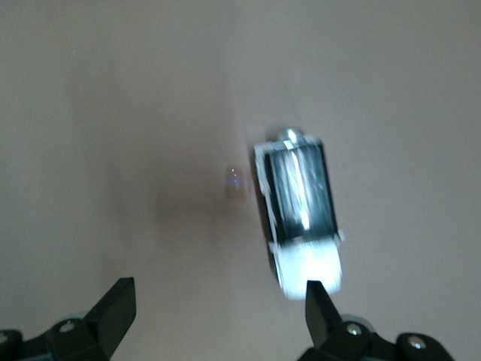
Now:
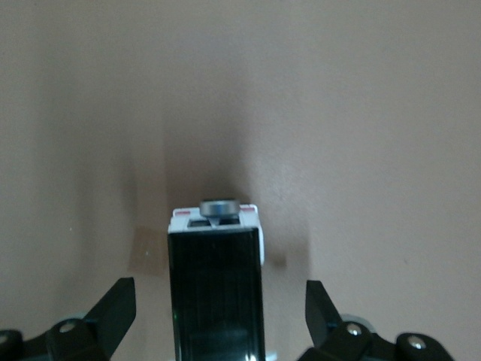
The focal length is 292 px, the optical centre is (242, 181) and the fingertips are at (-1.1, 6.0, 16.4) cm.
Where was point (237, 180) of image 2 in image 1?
[294, 121]
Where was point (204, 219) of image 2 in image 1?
[281, 142]
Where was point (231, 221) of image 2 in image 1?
[300, 140]
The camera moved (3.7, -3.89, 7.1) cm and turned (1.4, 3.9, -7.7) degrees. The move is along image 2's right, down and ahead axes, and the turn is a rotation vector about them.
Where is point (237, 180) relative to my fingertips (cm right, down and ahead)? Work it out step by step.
Match in image 1: (294, 121)
Lens distortion: small
Corrected for the turn = (294, 121) rotated by (-1.4, -3.9, 7.7) degrees = (281, 135)
Shift in y = 135 − 180 = -45 px
Pixels from centre = 135 − 181 = -46 px
Depth = (focal length × move down − pixels from centre × move ahead) ÷ shift = (292 × (-3.89) − (-46) × 7.1) ÷ (-45) = (-1135.88 − (-326.6)) ÷ (-45) = -809.28 ÷ (-45) = 18.0 cm
Right of the camera = (x − centre x) × depth ÷ focal length = (237 − 242) × 18.0 ÷ 292 = -0.3 cm
Down from the camera = (y − centre y) × depth ÷ focal length = (180 − 181) × 18.0 ÷ 292 = -0.1 cm
Offset = (right, down, depth) − fingertips = (-0.3, -0.1, 18.0) − (-1.1, 6.0, 16.4) = (0.8, -6.1, 1.6) cm
Would closing now pinch that exact spot? no
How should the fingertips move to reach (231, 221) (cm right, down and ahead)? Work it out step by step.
Match in image 1: (300, 140)
Lens distortion: small
Corrected for the turn = (300, 140) rotated by (-1.4, -3.9, 7.7) degrees = (284, 154)
Shift in y = 154 − 221 = -67 px
Pixels from centre = 154 − 181 = -27 px
Depth = (focal length × move down − pixels from centre × move ahead) ÷ shift = (292 × (-3.89) − (-27) × 7.1) ÷ (-67) = (-1135.88 − (-191.7)) ÷ (-67) = -944.18 ÷ (-67) = 14.1 cm
Right of the camera = (x − centre x) × depth ÷ focal length = (231 − 242) × 14.1 ÷ 292 = -0.5 cm
Down from the camera = (y − centre y) × depth ÷ focal length = (221 − 181) × 14.1 ÷ 292 = 1.9 cm
Offset = (right, down, depth) − fingertips = (-0.5, 1.9, 14.1) − (-1.1, 6.0, 16.4) = (0.6, -4.1, -2.3) cm
Would closing now pinch that exact spot? no
